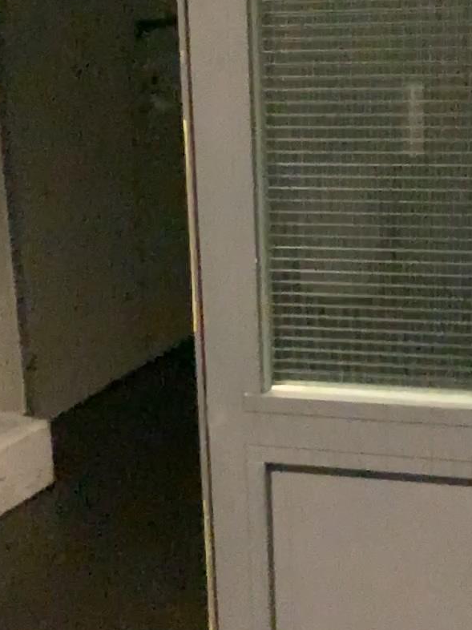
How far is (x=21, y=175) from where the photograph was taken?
157 inches

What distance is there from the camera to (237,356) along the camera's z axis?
54.7 inches

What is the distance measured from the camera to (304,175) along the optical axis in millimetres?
1325

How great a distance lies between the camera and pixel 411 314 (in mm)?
1339

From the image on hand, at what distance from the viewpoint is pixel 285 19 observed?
1288mm

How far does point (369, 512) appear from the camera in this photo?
4.58 feet

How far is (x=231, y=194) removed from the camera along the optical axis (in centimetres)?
134

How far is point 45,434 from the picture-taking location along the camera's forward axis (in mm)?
4056

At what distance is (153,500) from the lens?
142 inches
